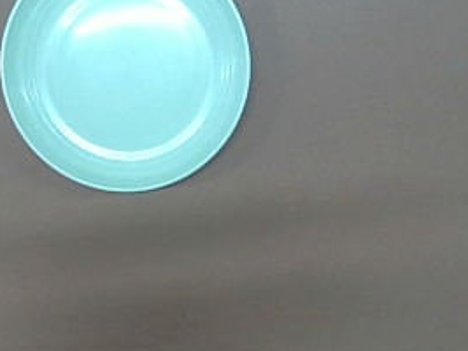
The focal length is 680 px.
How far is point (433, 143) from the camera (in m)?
0.56
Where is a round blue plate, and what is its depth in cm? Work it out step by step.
Pixel: (125, 44)
Edge pixels: (0, 64), (249, 64)
Size in pixels = 249 - 0 = 249 px
Physical size ≈ 19.7 cm
Depth = focal length · physical size / size in pixels = 680 · 19.7 / 249 = 53.8 cm
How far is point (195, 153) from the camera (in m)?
0.55
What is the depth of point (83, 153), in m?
0.56
